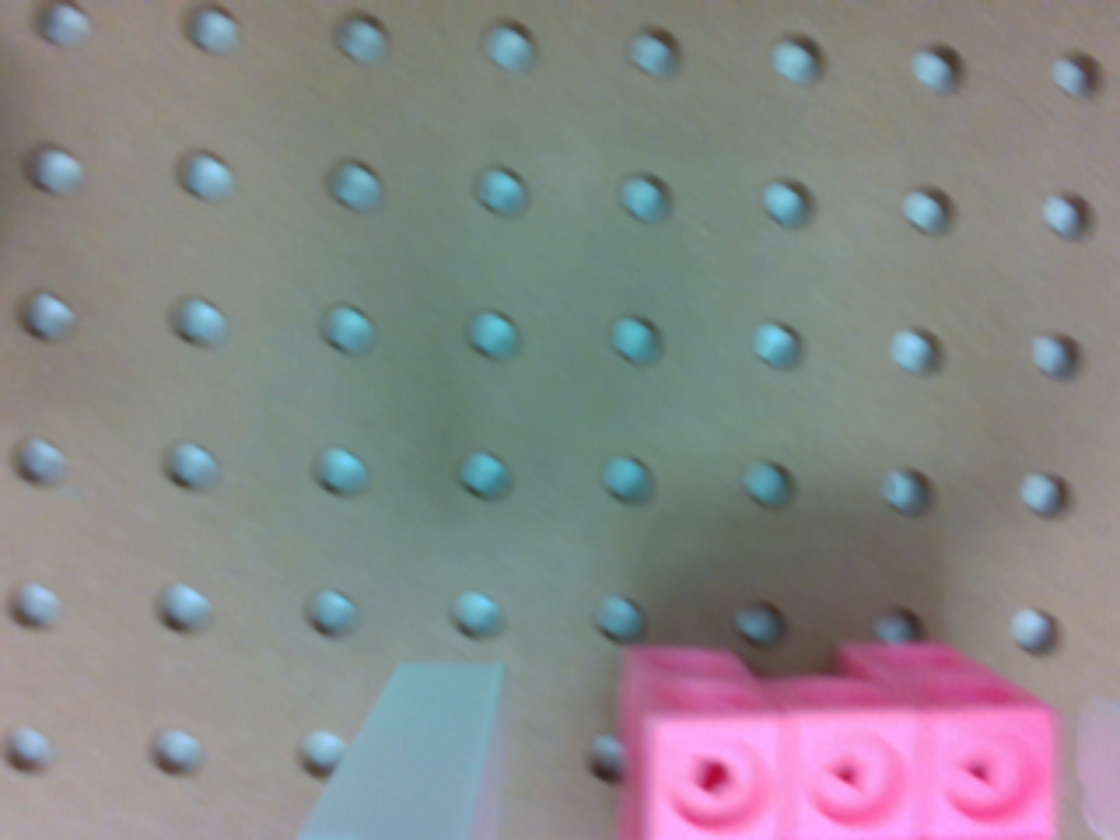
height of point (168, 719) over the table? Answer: 0.000 m
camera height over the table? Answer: 0.189 m
